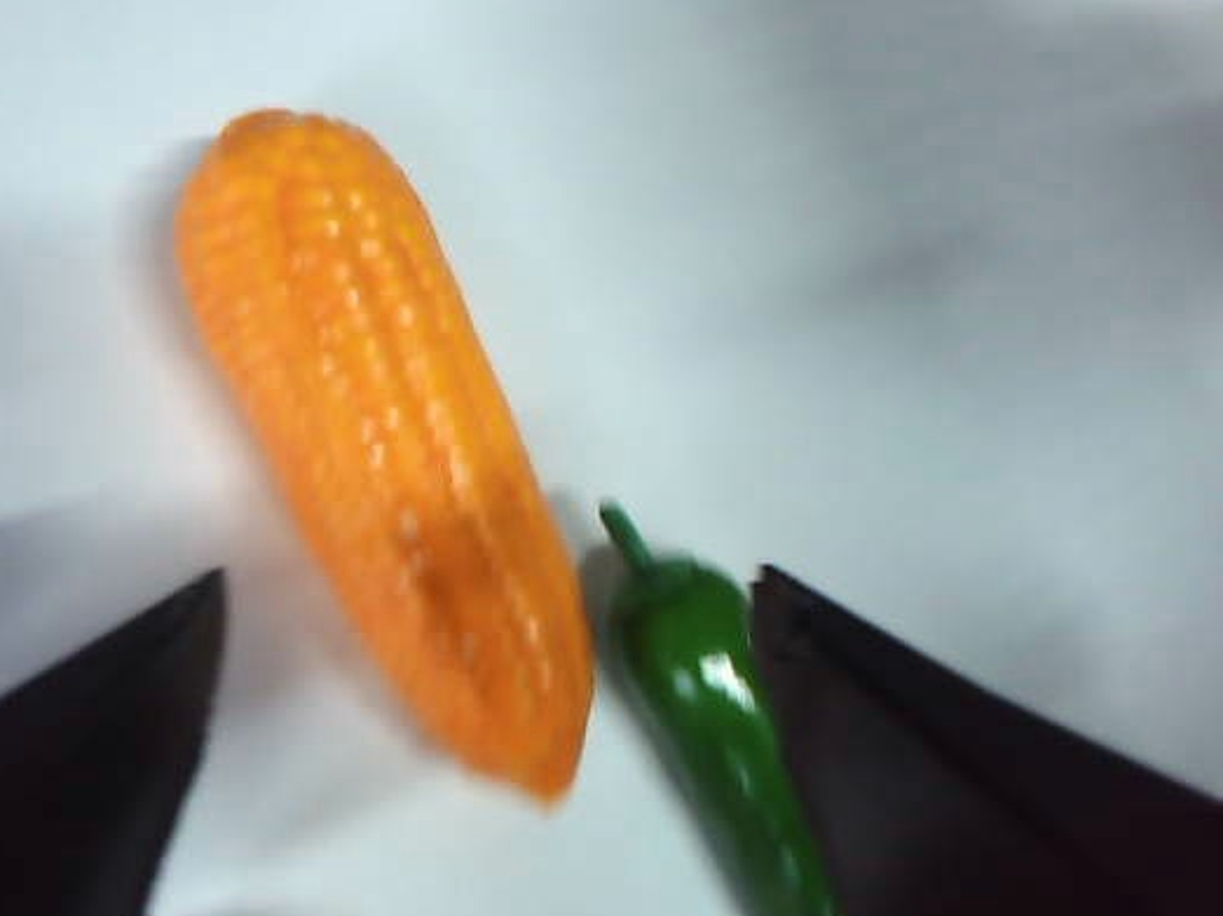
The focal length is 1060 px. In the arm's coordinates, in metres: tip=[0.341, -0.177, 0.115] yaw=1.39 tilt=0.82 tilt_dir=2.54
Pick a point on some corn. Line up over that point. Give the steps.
Corn: at (378, 530)
Where the gripper would land: (304, 681)
Offset right in the image ≈ 0.002 m
Offset up in the image ≈ 0.023 m
Image right, in the arm's axes = (cos(yaw), sin(yaw)) = (cos(1.39), sin(1.39)) = (0.180, 0.984)
Image up, in the arm's axes = (-sin(yaw), cos(yaw)) = (-0.984, 0.180)
Move = offset right × image right + offset up × image up = 0.002 × (0.180, 0.984) + 0.023 × (-0.984, 0.180) = (-0.022, 0.006) m
Target = tip + move = (0.341, -0.177) + (-0.022, 0.006) = (0.319, -0.171) m
Length of the move = √((-0.022)² + 0.006²) = 0.023 m
Lined up to begin with (within 0.02 m)? 0.023 ≥ 0.02, so no
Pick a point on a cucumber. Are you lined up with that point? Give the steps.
Cucumber: at (718, 729)
Where the gripper would land: (304, 681)
Offset right in the image ≈ 0.074 m
Offset up in the image ≈ -0.010 m
Image right, in the arm's axes = (cos(yaw), sin(yaw)) = (cos(1.39), sin(1.39)) = (0.180, 0.984)
Image up, in the arm's axes = (-sin(yaw), cos(yaw)) = (-0.984, 0.180)
Move = offset right × image right + offset up × image up = 0.074 × (0.180, 0.984) + (-0.010) × (-0.984, 0.180) = (0.023, 0.071) m
Target = tip + move = (0.341, -0.177) + (0.023, 0.071) = (0.364, -0.106) m
Length of the move = √(0.023² + 0.071²) = 0.075 m
Lined up (within 0.02 m)? 0.075 ≥ 0.02, so no
